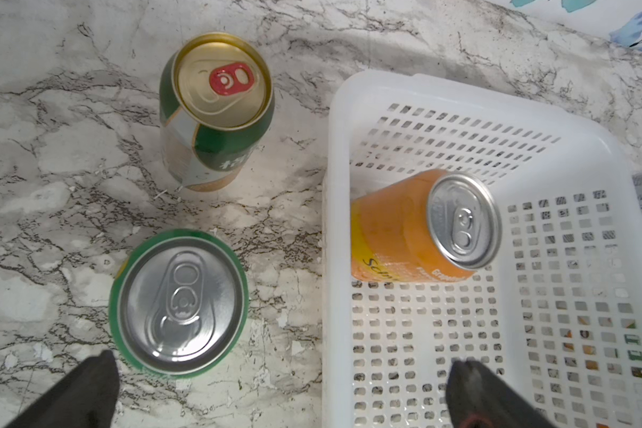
Excluding the object nearer the left edge of the view, which one remains, the orange can at pixel [427, 223] or the bright green can at pixel [214, 81]?
=> the orange can
If someone looked at this image through the back of the sheet, on which side of the orange can at pixel [427, 223] would they see the bright green can at pixel [214, 81], left or right?
=> right
Should someone behind the camera, looking the same way, grab the basket at pixel [558, 316] with their right or left hand if they want to reach across their body?
=> left
